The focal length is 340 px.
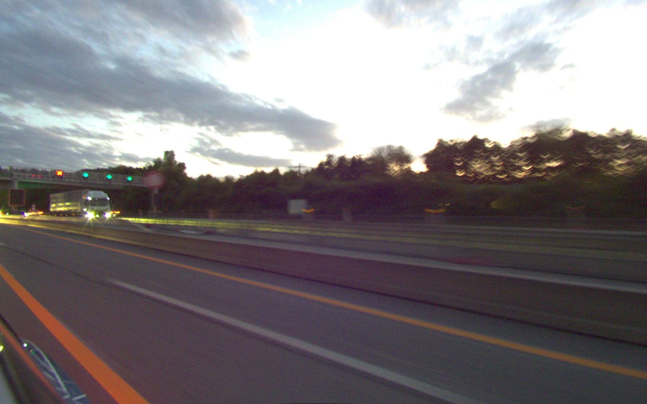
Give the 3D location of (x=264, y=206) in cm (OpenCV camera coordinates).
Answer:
(-797, 87, 4929)

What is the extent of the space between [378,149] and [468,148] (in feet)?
50.5

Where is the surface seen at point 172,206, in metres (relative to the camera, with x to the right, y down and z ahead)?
(-29.68, 1.16, 68.19)

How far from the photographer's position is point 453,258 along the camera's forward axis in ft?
30.5

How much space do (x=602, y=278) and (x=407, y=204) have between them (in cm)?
2838

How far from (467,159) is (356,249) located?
39.5 metres

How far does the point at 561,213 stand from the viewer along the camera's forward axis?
84.7ft

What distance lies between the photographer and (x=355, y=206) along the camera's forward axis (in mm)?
39343

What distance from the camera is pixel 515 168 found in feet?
144

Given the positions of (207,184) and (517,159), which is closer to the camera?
(517,159)

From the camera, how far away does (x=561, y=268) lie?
7577 mm

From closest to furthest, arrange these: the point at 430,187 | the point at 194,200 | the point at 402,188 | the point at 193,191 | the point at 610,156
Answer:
the point at 430,187, the point at 402,188, the point at 610,156, the point at 194,200, the point at 193,191

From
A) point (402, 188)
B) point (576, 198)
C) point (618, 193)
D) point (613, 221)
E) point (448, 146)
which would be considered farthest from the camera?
point (448, 146)

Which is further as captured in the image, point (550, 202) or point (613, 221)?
point (550, 202)

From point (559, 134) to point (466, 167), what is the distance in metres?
11.1

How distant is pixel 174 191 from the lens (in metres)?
70.8

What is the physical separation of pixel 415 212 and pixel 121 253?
27419 mm

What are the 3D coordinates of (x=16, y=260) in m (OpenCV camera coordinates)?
(-8.57, 1.63, 9.54)

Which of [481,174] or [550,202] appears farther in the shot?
[481,174]

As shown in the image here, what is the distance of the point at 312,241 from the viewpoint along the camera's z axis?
46.2ft

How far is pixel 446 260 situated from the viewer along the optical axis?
30.8ft

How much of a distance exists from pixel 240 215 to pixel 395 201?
21.7 metres

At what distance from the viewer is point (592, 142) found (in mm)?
39506
